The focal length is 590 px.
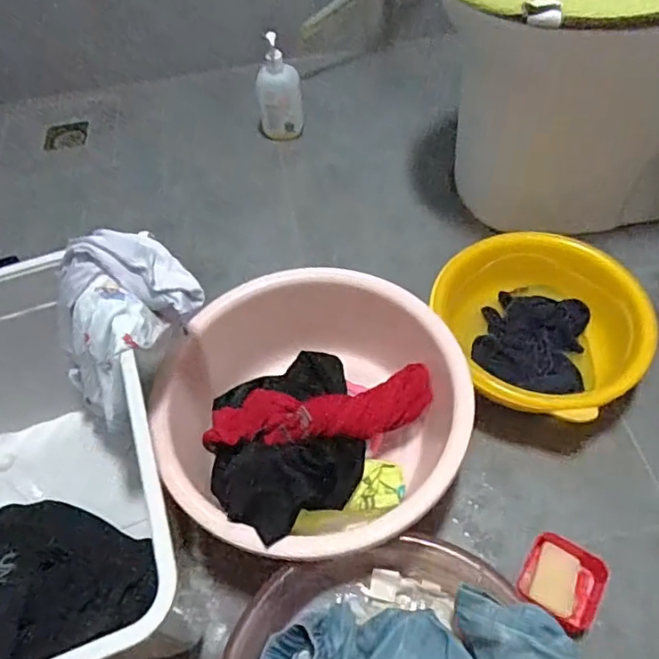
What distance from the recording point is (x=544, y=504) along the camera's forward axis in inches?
30.11

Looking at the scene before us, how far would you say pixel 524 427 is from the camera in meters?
0.815

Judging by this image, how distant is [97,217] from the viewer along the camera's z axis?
1.158m

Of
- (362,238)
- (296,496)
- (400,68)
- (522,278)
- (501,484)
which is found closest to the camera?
(296,496)

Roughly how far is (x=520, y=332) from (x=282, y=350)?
36.0 centimetres

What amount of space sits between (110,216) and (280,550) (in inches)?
31.40

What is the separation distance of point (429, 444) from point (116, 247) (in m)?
0.472

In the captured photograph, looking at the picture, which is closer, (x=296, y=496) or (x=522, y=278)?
(x=296, y=496)

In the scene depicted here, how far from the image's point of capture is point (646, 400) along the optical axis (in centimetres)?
84.6

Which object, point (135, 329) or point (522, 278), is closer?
point (135, 329)

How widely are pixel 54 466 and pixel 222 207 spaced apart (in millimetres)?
575

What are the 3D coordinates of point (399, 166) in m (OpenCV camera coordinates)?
(0.140, -0.327, 1.172)

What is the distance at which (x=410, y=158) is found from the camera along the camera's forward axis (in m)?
1.178

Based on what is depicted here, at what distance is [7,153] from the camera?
1.223m

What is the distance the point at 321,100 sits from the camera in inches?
51.23

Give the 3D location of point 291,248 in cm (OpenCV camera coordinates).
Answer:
(-6.9, -14.8, 107.3)

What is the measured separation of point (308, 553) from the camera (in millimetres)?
619

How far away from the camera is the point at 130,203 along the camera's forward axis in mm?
1194

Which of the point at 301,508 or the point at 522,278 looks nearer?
the point at 301,508

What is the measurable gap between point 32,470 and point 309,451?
0.413m

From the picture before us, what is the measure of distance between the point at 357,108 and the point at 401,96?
102 millimetres

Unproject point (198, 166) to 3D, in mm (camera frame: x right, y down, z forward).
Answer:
(-276, -341, 1230)

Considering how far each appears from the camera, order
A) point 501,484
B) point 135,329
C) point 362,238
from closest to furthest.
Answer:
point 135,329 → point 501,484 → point 362,238
